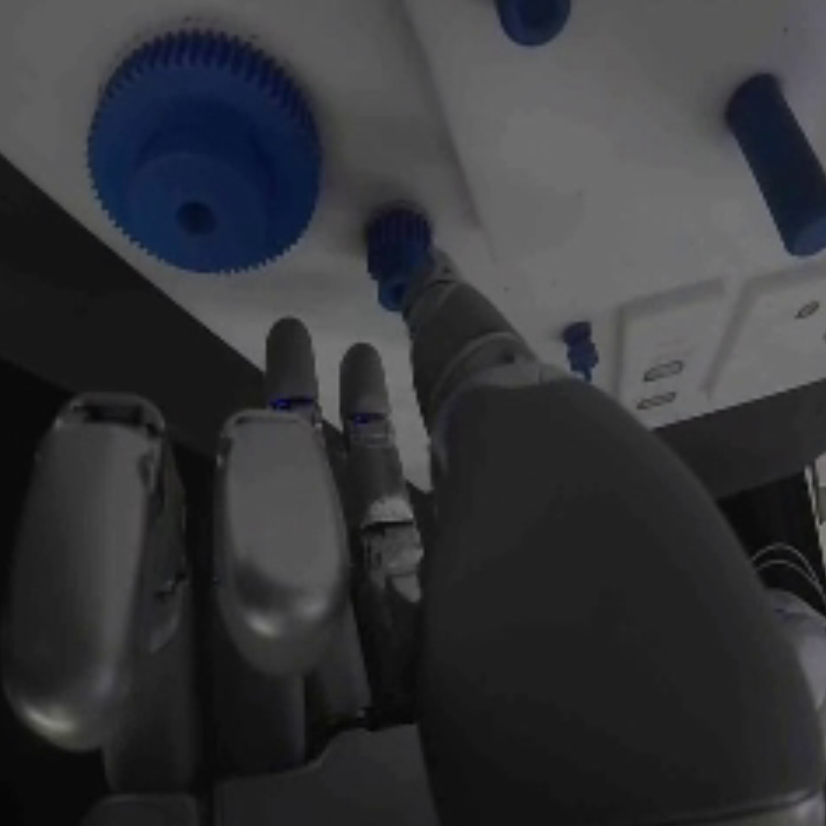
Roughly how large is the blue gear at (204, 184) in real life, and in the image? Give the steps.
True span ≈ 5.1 cm
Edge pixels: (204, 29), (204, 271)
Span in pixels = 271 - 29 = 242 px
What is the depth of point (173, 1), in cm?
7.4
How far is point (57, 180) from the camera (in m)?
0.10
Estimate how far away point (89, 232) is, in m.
0.12
